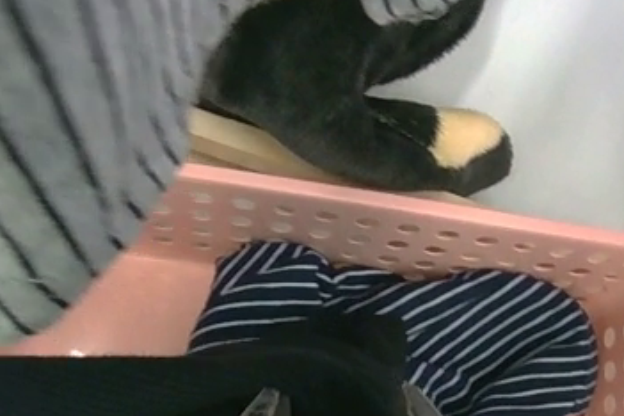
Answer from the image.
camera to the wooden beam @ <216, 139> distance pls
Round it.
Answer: Approximately 29 centimeters
